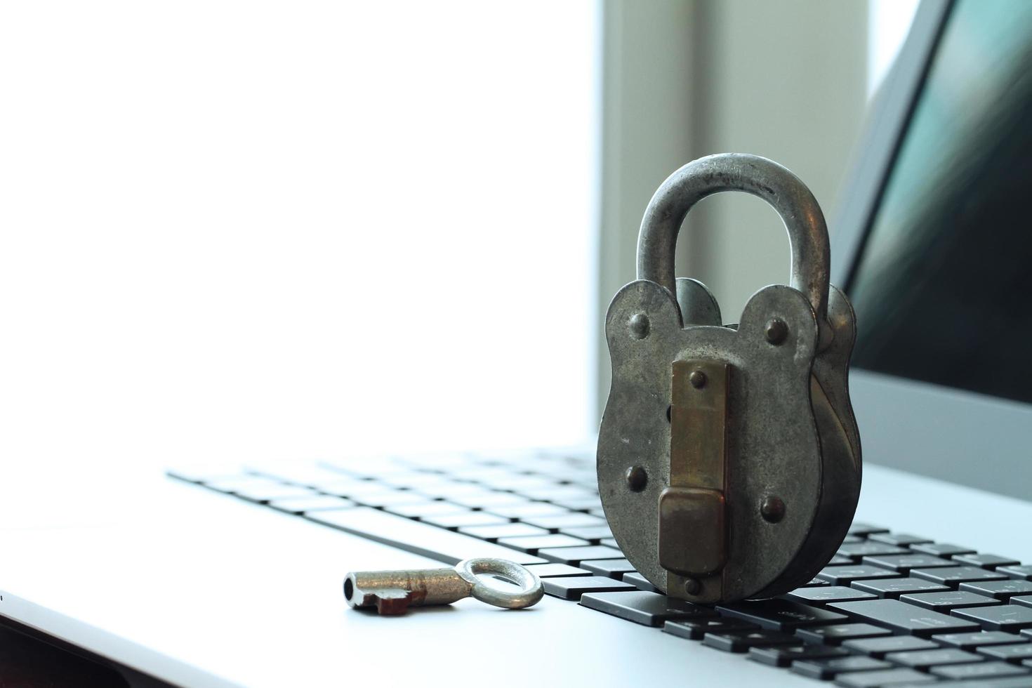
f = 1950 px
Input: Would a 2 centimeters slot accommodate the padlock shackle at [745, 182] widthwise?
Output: no
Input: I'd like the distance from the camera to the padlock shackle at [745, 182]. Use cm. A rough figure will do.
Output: 44 centimeters
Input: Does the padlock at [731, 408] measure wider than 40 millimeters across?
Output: yes
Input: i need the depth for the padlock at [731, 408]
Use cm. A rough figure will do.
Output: 43 centimeters
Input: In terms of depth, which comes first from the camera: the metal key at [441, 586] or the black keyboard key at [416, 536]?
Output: the metal key
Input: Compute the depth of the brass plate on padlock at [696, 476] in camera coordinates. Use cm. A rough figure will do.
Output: 44 centimeters
